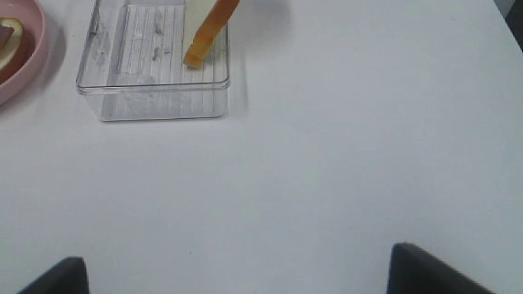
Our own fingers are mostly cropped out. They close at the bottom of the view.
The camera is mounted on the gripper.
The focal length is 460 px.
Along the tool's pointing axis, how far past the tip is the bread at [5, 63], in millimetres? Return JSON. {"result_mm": 353}
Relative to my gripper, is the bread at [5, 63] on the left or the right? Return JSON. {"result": "left"}
